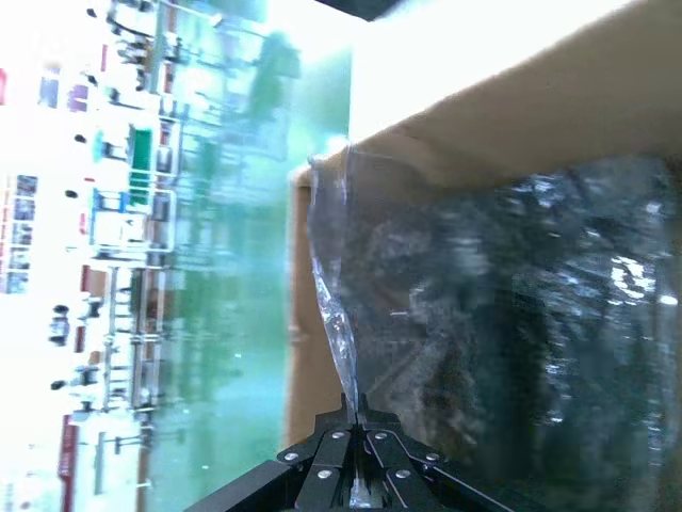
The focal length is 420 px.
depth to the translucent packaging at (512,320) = 0.278 m
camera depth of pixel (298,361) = 0.281 m
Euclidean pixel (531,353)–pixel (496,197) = 0.103 m
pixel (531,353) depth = 0.265 m
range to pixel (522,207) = 0.266 m
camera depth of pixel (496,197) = 0.276 m
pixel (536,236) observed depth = 0.264 m
